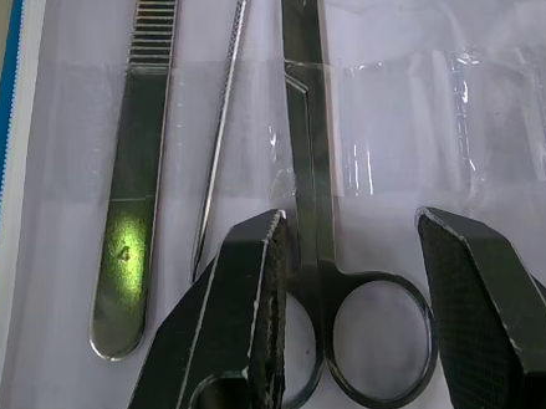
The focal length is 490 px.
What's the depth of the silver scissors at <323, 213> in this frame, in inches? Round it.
about 4in

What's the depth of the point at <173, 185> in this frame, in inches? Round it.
about 5in

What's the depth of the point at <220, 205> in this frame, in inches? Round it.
about 5in

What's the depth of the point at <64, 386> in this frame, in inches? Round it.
about 4in

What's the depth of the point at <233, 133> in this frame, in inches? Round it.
about 5in

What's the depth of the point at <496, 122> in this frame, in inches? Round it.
about 5in

